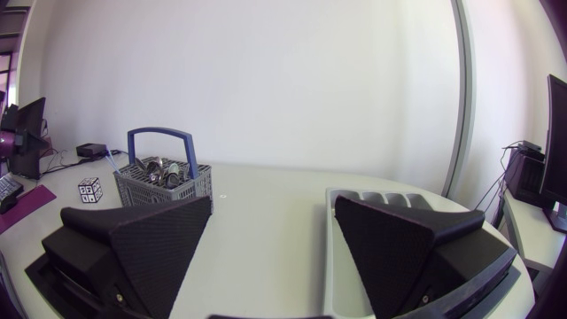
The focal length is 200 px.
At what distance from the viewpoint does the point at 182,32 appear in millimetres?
721

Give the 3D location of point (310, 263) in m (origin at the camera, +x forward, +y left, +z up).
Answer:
(0.317, -0.063, -0.205)

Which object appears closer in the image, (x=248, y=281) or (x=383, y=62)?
(x=248, y=281)

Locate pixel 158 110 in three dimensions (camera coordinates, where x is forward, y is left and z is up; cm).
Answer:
(82.4, 55.3, 18.5)

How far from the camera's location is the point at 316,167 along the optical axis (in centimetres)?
79.7

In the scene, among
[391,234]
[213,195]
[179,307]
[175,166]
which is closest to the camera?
[391,234]

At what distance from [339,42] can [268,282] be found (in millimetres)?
777

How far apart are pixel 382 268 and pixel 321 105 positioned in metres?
0.72

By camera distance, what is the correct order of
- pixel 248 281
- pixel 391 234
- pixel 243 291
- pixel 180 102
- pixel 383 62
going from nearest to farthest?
pixel 391 234 < pixel 243 291 < pixel 248 281 < pixel 383 62 < pixel 180 102

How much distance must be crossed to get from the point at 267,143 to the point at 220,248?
0.51 meters

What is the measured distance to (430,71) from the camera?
0.63 meters

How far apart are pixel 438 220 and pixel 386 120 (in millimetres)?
784

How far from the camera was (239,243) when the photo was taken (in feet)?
1.21

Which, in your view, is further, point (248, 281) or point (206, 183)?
point (206, 183)

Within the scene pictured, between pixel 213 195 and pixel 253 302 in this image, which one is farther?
pixel 213 195

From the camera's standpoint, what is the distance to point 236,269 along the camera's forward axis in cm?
29.6

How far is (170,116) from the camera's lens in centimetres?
82.4

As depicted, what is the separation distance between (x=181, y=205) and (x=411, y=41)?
0.94 meters

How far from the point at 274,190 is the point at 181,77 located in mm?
621

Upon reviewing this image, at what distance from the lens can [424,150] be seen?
0.71m

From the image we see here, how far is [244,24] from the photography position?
0.69m

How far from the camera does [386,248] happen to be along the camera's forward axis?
62mm

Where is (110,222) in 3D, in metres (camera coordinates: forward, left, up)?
(0.041, 0.048, -0.021)
